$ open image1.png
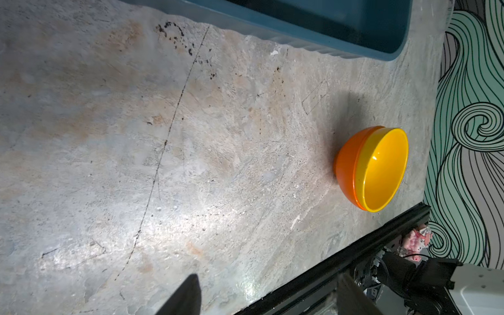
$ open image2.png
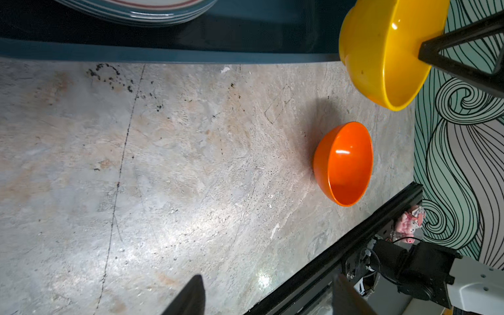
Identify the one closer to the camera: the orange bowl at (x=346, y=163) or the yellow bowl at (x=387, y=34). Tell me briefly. The yellow bowl, I think.
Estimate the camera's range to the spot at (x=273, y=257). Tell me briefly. 310 mm, roughly.
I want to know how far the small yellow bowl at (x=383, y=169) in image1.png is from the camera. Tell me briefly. It's 325 mm away.
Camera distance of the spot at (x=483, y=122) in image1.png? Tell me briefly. Close to 514 mm.
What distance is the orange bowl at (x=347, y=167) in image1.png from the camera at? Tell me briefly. About 281 mm.
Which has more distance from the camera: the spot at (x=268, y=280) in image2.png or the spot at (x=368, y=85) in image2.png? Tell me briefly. The spot at (x=268, y=280) in image2.png, by depth.
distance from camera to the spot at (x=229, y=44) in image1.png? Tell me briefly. It's about 217 mm away.
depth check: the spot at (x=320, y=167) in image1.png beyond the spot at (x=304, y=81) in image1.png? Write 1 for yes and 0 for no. 1
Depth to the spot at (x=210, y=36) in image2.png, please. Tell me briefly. That's 226 mm.
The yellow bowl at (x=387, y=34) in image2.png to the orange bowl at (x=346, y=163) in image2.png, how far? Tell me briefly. That's roughly 226 mm.
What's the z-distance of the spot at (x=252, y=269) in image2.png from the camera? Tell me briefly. That's 291 mm.
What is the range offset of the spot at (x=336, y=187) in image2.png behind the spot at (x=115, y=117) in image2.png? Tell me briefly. Something like 137 mm.
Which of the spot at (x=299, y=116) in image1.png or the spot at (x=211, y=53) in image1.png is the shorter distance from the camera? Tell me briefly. The spot at (x=211, y=53) in image1.png is nearer the lens.
